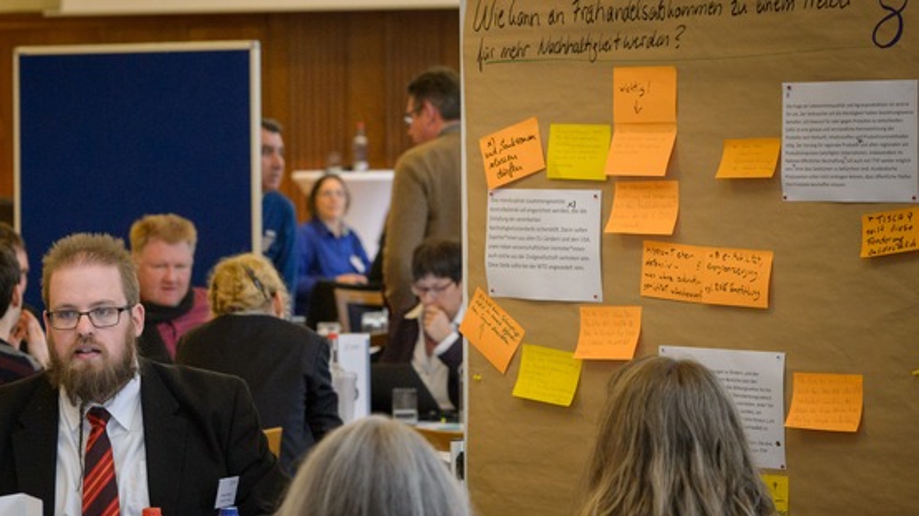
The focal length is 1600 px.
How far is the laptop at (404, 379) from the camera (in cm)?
563.3
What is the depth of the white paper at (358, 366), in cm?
546.5
